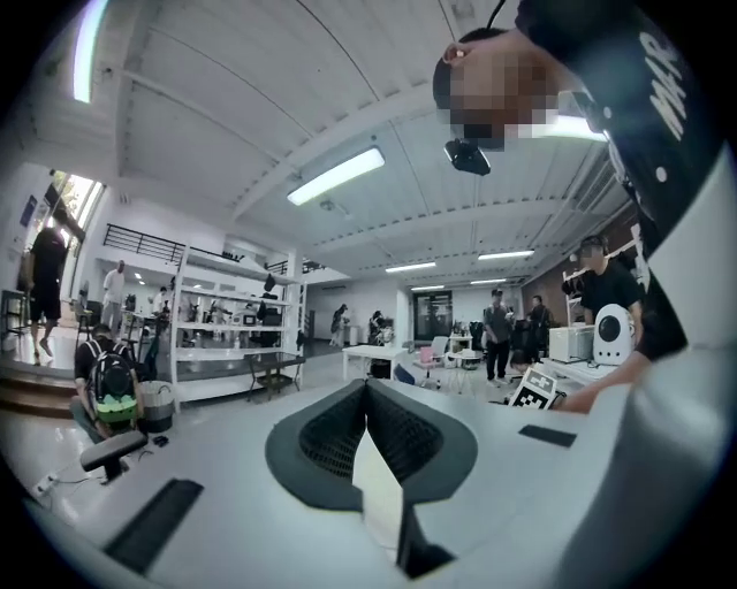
**Question:** I'd like the distance from the camera to the point at (426, 330). In metres, please. No need to be exact. Number only.
**Answer:** 5.8

**Question:** Range to the point at (212, 353)? In metres, please. No need to be exact. Number only.
**Answer:** 1.8

**Question:** The point at (344, 157) and the point at (403, 243): how much farther off is the second one? In metres, please. No need to be exact. Number only.
**Answer:** 2.1

**Question:** What's the camera's distance to the point at (465, 251)? In metres, please. No need to be exact. Number only.
**Answer:** 3.9

**Question:** Do you think the point at (426, 148) or the point at (373, 253) is closer to the camera?
**Answer:** point at (426, 148)

